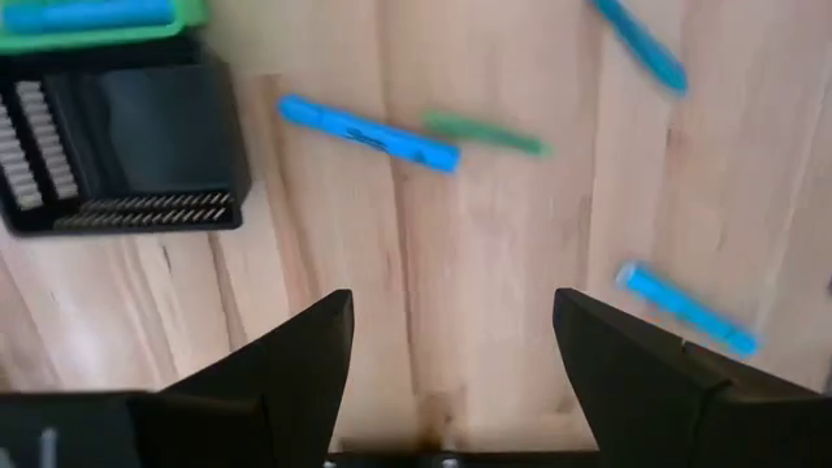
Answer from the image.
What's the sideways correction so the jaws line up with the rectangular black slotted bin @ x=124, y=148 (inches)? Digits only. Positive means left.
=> 8.7
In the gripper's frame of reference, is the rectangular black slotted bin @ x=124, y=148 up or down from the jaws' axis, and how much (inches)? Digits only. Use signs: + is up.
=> 0.5
